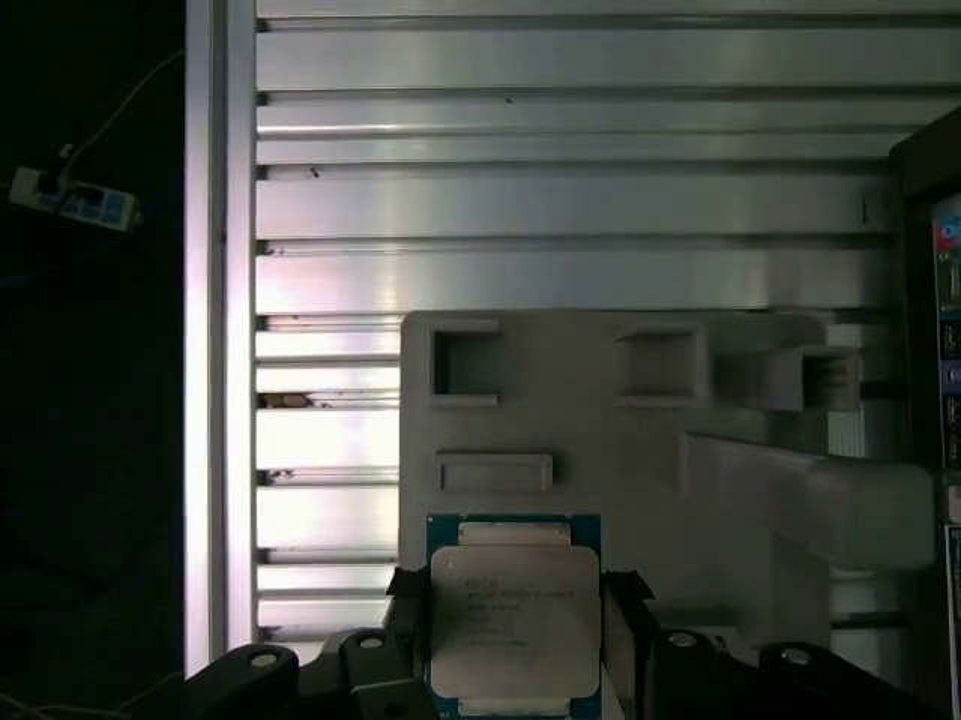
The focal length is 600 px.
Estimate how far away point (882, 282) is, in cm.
31.0
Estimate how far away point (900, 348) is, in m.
0.307
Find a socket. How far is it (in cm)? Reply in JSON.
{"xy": [98, 206], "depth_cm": 111.1}
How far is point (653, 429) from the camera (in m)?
0.299
